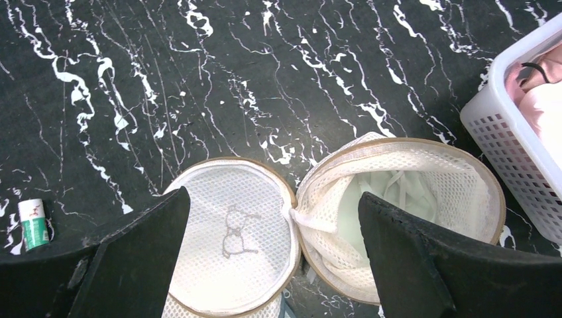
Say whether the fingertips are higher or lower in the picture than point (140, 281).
higher

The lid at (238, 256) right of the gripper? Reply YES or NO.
NO

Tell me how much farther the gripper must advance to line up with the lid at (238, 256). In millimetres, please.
35mm

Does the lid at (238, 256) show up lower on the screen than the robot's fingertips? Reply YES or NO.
YES

